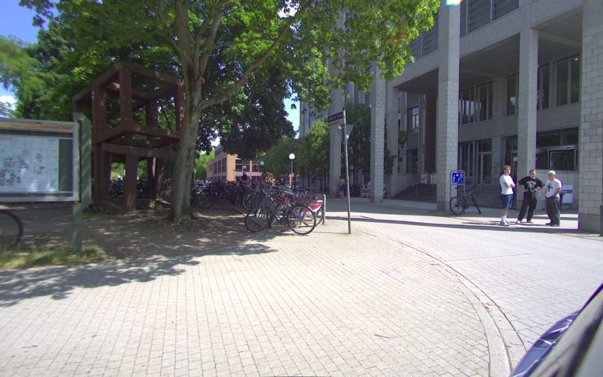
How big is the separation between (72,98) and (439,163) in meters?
15.8

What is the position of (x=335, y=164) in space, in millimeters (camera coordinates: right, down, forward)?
(2905, -1482, 23867)

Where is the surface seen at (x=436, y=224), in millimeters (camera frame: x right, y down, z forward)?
(4399, 1195, 9874)

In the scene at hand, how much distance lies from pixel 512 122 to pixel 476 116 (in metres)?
2.97

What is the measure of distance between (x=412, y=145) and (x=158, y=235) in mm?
30000

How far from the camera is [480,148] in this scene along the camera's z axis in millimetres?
29474

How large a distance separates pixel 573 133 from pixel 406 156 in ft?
43.8

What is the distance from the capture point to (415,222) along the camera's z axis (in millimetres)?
10099

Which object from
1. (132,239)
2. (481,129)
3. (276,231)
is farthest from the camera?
(481,129)

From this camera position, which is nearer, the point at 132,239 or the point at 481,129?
the point at 132,239

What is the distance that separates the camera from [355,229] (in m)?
8.15

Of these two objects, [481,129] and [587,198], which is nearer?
[587,198]

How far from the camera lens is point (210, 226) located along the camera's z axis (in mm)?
7690

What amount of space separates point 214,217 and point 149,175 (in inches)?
176

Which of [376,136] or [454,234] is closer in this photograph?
[454,234]

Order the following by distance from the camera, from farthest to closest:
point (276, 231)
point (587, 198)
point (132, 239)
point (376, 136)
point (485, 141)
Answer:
point (485, 141) → point (376, 136) → point (587, 198) → point (276, 231) → point (132, 239)

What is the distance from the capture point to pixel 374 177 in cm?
1890

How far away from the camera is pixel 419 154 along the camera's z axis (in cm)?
3044

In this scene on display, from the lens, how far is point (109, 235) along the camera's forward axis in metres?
6.58

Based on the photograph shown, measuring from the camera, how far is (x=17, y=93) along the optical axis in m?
19.3

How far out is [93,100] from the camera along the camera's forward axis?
1122 centimetres

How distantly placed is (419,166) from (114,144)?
1048 inches

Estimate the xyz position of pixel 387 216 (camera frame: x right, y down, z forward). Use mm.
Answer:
(3258, 1117, 11257)
